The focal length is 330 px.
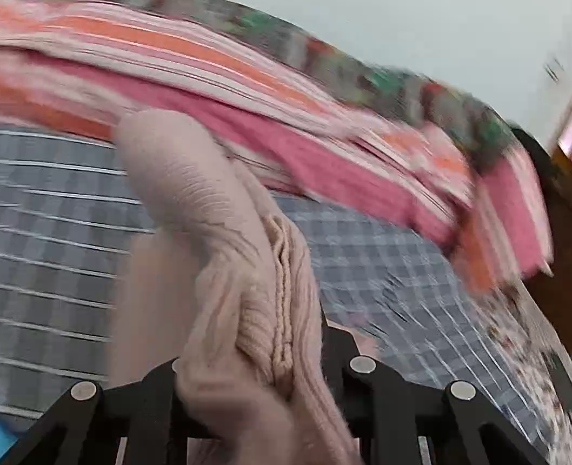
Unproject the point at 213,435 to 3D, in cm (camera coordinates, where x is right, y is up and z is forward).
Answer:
(-1.8, -5.2, 7.2)

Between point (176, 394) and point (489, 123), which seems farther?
point (489, 123)

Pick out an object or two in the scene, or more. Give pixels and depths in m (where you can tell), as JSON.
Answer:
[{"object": "pale pink knitted garment", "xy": [234, 274]}, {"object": "grey checked blanket", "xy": [7, 253], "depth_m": 0.237}]

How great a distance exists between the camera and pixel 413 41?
0.656 m

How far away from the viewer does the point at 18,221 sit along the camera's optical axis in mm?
273

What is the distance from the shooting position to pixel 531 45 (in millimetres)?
749

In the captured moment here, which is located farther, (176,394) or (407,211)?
(407,211)

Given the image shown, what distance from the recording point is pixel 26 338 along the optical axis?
0.621 feet

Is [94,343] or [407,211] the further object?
[407,211]

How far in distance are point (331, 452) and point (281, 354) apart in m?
0.030

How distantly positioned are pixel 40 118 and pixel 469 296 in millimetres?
760

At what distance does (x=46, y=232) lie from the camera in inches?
11.34

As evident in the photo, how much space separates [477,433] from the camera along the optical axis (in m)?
0.053

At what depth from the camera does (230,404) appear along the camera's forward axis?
0.073 meters

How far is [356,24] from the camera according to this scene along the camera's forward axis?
0.606 meters

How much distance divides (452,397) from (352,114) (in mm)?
573

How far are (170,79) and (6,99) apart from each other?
0.270m

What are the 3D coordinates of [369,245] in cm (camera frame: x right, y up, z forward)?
(12.9, -2.0, 50.2)
